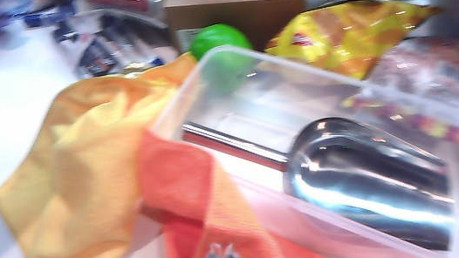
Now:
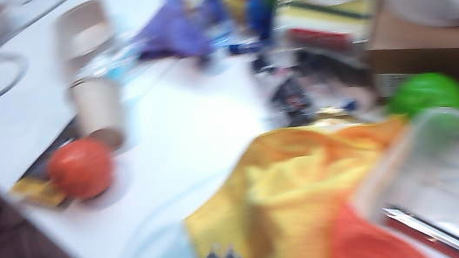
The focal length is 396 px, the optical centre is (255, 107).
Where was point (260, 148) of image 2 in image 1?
[64, 104]
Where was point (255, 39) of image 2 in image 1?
[55, 9]
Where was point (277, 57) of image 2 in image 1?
[80, 23]
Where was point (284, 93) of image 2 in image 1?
[90, 57]
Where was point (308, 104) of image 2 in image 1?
[114, 63]
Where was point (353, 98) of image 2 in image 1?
[158, 56]
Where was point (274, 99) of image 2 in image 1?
[81, 64]
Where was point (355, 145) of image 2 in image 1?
[152, 82]
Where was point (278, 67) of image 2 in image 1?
[83, 33]
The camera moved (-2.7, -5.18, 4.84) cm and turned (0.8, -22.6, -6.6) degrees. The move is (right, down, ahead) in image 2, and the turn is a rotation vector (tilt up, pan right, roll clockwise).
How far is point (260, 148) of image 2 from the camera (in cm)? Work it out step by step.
Same point in image 1: (64, 104)
Lens distortion: small
Without the rotation = (64, 104) rotated by (-0.8, 22.6, 6.6) degrees = (234, 98)
Parallax in y = 98 − 148 = -50 px
Pixels from centre = 98 − 107 = -9 px
Depth = (focal length × move down − pixels from centre × move ahead) / parallax = (396 × (-5.18) − (-9) × 4.84) / (-50) = (-2051.28 − (-43.56)) / (-50) = -2007.72 / (-50) = 40.2 cm
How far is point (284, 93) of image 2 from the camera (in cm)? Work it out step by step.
Same point in image 1: (90, 57)
Lens distortion: small
Without the rotation = (90, 57) rotated by (-0.8, 22.6, 6.6) degrees = (261, 58)
Parallax in y = 58 − 93 = -35 px
Pixels from centre = 58 − 107 = -49 px
Depth = (focal length × move down − pixels from centre × move ahead) / parallax = (396 × (-5.18) − (-49) × 4.84) / (-35) = (-2051.28 − (-237.16)) / (-35) = -1814.12 / (-35) = 51.8 cm
